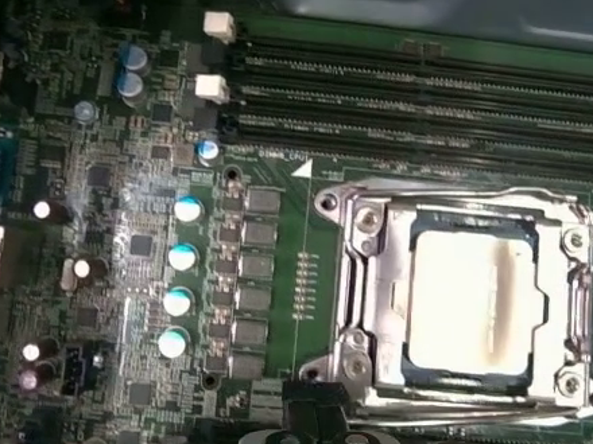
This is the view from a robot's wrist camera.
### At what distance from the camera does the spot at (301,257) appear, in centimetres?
17.7

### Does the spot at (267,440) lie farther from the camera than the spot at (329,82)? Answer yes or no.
no

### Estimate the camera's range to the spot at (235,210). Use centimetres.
17.5

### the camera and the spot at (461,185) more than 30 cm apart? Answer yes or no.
no

